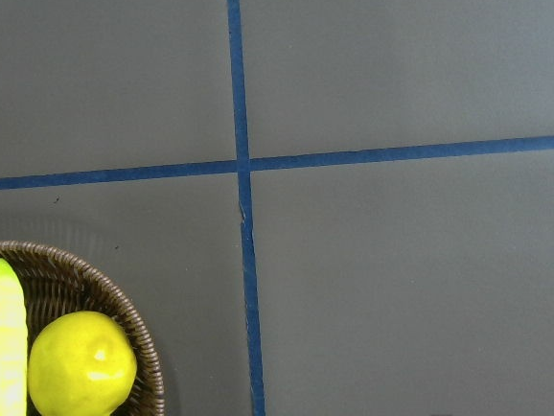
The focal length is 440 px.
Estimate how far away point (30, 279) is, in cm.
35.8
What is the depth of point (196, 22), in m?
0.361
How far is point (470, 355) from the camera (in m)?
0.334
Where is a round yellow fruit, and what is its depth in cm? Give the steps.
Pixel: (81, 362)
Edges: (29, 363), (136, 363)
Apparent size = 136 - 29 = 107 px
True size ≈ 7.0 cm
Depth = focal length * true size / apparent size = 440 * 7.0 / 107 = 28.8 cm
